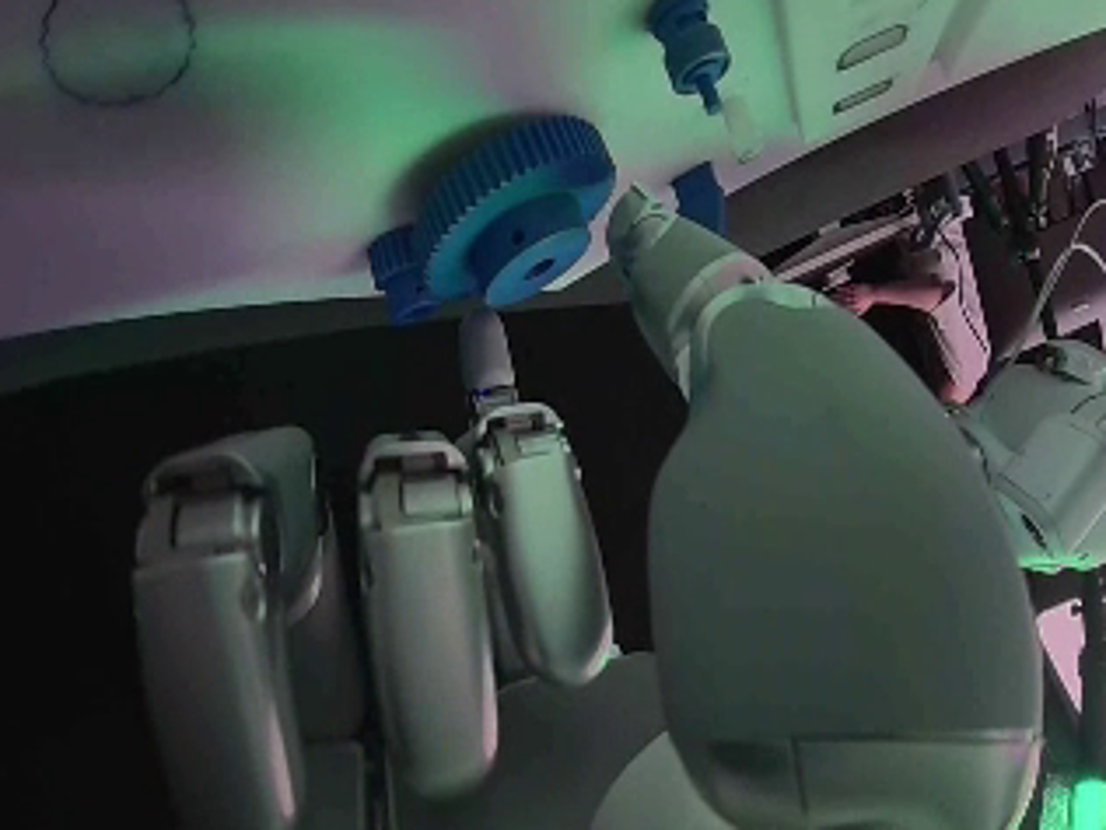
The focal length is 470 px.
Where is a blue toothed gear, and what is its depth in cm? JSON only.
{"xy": [512, 215], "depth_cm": 11.6}
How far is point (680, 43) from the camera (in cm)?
8.6
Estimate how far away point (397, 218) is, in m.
0.12
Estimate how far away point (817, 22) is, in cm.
9.6
